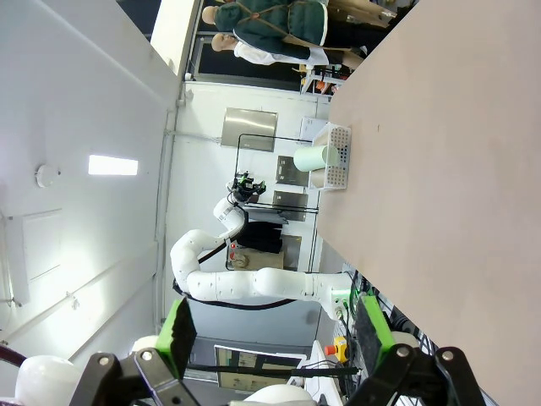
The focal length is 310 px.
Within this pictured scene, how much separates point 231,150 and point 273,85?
114.7 cm

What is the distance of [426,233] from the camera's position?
0.45 meters

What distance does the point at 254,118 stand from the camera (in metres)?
4.19

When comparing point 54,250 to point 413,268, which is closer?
point 413,268

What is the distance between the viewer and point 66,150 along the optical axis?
185.1cm

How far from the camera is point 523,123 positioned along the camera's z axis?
0.798 feet

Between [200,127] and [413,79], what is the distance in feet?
13.33

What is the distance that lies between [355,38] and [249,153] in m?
2.57

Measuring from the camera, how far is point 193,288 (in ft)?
3.55

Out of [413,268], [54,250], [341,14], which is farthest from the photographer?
[341,14]

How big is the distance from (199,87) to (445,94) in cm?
434.3

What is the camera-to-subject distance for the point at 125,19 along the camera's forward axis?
211.1 centimetres

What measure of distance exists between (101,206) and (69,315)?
1009 millimetres

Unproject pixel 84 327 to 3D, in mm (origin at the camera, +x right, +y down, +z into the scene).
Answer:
(-1660, 1009, 2256)

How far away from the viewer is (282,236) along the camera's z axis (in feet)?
14.48

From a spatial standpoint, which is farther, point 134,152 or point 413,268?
point 134,152

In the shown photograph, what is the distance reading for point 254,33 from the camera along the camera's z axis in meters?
1.84

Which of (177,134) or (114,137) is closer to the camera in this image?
(114,137)

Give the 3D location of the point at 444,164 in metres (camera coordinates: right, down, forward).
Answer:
(0.261, -0.075, 0.411)

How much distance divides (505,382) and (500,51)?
0.38m

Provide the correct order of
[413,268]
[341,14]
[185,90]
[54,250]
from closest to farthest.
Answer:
[413,268]
[54,250]
[341,14]
[185,90]

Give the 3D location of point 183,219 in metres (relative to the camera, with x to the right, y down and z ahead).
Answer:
(-1.276, 0.078, 4.354)

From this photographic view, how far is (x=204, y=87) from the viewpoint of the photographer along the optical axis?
13.743 feet
